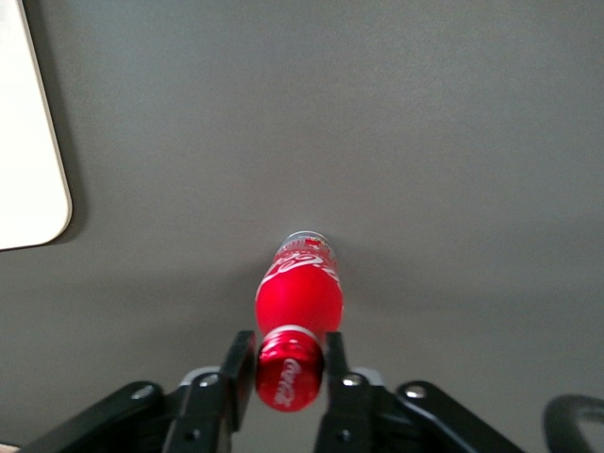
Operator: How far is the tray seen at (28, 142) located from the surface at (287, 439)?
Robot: ~34.5cm
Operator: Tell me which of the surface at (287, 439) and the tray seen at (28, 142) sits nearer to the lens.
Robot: the tray seen at (28, 142)
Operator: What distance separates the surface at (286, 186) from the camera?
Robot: ~30.5cm
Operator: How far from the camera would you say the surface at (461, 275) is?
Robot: ~31.9cm
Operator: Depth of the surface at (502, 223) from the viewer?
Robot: ~31.2cm
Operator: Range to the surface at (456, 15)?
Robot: ~28.5cm
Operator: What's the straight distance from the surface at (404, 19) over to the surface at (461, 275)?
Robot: ~21.8cm
